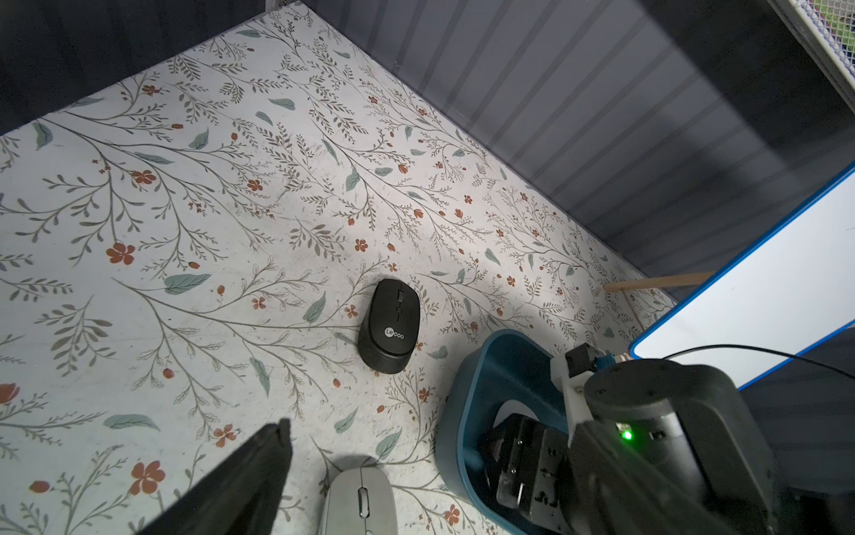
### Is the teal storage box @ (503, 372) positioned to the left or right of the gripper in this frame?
From the hand's current position, the teal storage box @ (503, 372) is to the right.

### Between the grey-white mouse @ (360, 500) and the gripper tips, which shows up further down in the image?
In the image, the grey-white mouse @ (360, 500) appears further down.

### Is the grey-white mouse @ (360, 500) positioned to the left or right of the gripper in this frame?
From the hand's current position, the grey-white mouse @ (360, 500) is to the left.

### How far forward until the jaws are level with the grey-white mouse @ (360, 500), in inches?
The along-axis distance from the fingertips to the grey-white mouse @ (360, 500) works out to 2.7 in.

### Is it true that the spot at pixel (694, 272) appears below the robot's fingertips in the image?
No.

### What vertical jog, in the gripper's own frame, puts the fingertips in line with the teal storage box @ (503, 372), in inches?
For the arm to point straight at the teal storage box @ (503, 372), its up/down shift in the gripper's frame is 7.6 in down.

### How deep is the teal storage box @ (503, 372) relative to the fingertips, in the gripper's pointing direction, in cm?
The teal storage box @ (503, 372) lies ahead of the gripper tips, along the gripper axis, by 21.9 cm.

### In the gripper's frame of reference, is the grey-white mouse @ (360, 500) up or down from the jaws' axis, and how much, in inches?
The up/down move of the end effector in its own frame that lines it up with the grey-white mouse @ (360, 500) is 6.6 in down.

